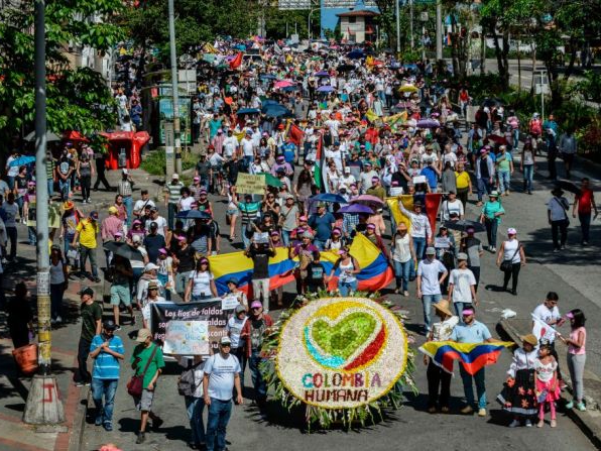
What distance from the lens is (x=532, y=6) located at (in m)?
39.6

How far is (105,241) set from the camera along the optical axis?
23.7m

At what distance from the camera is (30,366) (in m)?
17.9

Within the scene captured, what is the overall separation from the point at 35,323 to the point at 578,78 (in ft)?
178

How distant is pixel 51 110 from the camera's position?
1804 cm

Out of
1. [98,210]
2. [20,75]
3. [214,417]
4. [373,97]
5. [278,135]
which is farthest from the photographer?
[373,97]

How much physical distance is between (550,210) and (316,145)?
1157cm

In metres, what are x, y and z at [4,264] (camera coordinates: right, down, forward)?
(-6.66, 0.88, 25.87)

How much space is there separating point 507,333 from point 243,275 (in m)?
4.98

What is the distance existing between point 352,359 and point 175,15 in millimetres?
32291

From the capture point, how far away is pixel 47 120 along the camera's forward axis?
59.3 ft

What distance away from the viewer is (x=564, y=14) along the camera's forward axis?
37.2 meters

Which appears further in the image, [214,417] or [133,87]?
[133,87]

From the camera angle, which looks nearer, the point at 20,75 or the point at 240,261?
the point at 20,75

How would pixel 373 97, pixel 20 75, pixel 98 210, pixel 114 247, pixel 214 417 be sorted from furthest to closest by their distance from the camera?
pixel 373 97 > pixel 98 210 > pixel 114 247 > pixel 20 75 > pixel 214 417

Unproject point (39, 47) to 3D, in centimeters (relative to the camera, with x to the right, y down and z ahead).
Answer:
(-372, -253, 1641)

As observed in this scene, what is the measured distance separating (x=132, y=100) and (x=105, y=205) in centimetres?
2227

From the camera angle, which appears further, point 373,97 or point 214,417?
point 373,97

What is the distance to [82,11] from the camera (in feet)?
61.1

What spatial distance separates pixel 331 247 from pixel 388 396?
684cm

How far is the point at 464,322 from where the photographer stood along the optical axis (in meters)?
16.6

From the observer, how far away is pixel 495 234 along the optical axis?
87.8 feet

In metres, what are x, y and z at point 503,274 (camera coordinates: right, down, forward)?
(4.40, 1.07, 24.98)
